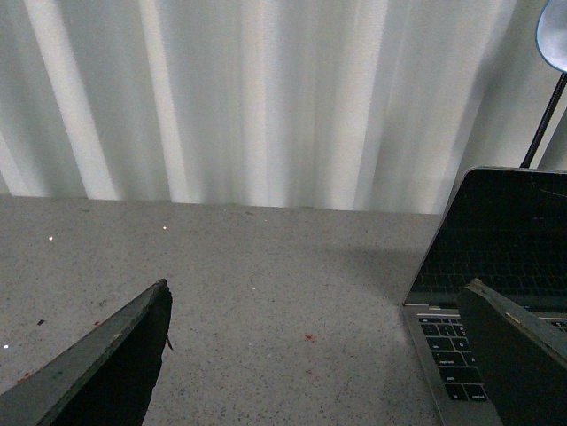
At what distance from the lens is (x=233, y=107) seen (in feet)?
1.859

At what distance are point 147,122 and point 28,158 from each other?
0.222 metres

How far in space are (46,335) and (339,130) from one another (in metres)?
0.481

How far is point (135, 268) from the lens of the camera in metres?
0.484

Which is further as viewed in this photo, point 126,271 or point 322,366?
point 126,271

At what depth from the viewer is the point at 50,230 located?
551mm

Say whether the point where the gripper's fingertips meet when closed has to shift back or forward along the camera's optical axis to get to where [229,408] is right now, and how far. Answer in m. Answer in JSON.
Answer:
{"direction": "forward", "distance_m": 0.221}

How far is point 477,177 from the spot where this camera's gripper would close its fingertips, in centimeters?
25.6

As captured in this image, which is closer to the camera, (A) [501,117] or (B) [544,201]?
(B) [544,201]

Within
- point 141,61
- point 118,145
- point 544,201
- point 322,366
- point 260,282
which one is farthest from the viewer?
point 118,145

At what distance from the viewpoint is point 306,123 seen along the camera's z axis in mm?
576

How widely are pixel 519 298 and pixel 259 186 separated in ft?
1.354

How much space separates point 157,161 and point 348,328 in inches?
17.05

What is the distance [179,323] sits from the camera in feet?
1.330

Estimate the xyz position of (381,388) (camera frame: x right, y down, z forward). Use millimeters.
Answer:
(98, 169, 349)

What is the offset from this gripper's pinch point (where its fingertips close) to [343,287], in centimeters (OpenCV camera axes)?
(7.2, 7.2, 37.3)

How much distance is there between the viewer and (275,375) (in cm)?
35.5

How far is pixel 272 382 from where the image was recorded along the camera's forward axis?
34.8 centimetres

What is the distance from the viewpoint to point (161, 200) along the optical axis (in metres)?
0.659

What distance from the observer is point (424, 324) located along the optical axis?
421 mm

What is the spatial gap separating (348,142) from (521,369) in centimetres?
52.8

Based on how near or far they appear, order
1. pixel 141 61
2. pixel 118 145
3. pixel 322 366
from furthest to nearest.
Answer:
pixel 118 145 → pixel 141 61 → pixel 322 366

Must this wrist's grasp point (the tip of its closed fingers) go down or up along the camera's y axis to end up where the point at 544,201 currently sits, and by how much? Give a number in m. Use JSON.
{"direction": "up", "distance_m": 0.037}

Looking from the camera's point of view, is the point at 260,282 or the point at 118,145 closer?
the point at 260,282

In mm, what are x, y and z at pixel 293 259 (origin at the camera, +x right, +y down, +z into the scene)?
(16, 61, 521)

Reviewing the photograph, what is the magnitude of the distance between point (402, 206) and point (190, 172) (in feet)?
1.277

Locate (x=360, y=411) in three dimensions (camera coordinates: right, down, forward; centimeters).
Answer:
(7.2, 18.0, 32.7)
